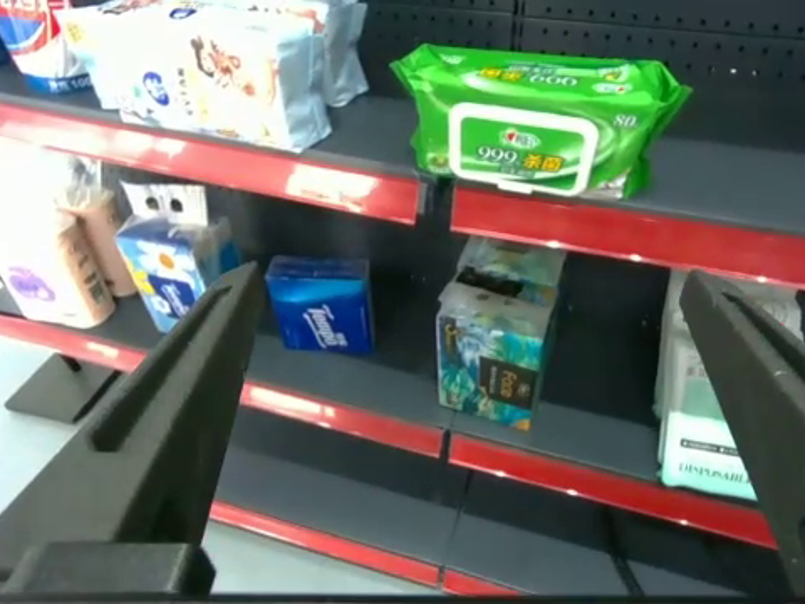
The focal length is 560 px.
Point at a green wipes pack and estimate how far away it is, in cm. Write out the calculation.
Location: (542, 124)
Edges: (419, 115), (659, 132)
Size in pixels = √((659 - 419)² + (132 - 115)²) = 241 px
Physical size ≈ 18.4 cm
Distance from the camera = focal length · physical size / size in pixels = 560 · 18.4 / 241 = 42.8 cm
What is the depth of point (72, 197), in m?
0.871
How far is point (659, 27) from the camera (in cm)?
62.5
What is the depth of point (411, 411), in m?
0.783
